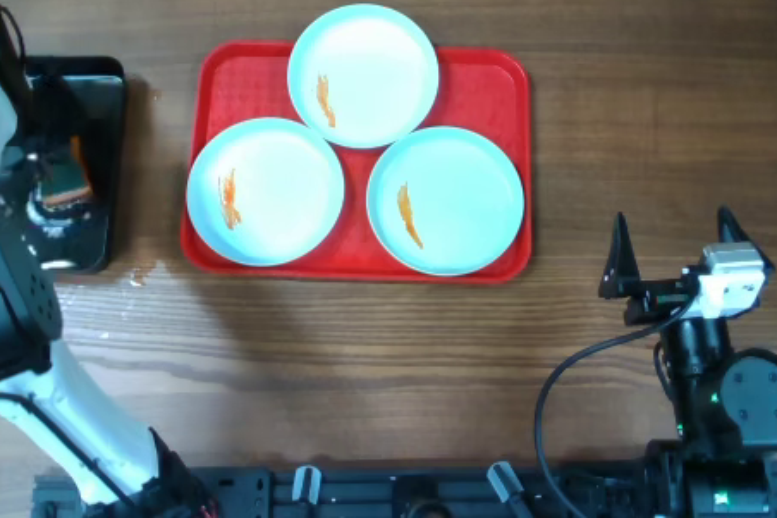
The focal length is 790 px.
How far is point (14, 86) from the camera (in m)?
0.675
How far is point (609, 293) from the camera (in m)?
0.711
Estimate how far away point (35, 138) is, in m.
0.801
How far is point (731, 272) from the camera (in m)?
0.733
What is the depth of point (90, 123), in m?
0.868
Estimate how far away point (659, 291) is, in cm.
68.2
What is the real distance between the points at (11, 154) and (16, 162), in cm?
1.1
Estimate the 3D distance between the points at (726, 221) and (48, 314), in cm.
58.4
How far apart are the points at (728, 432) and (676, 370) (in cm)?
8.9
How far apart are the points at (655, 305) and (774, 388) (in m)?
0.119
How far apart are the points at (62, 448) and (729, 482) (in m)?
0.526
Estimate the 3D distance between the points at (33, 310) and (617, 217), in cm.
50.4
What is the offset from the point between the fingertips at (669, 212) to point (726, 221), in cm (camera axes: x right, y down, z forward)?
4.8, 0.8, -1.3
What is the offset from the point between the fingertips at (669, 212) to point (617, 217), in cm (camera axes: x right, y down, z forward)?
-5.2, 0.5, -1.0
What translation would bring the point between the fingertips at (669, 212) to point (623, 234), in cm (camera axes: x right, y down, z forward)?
-5.2, 2.0, -2.6
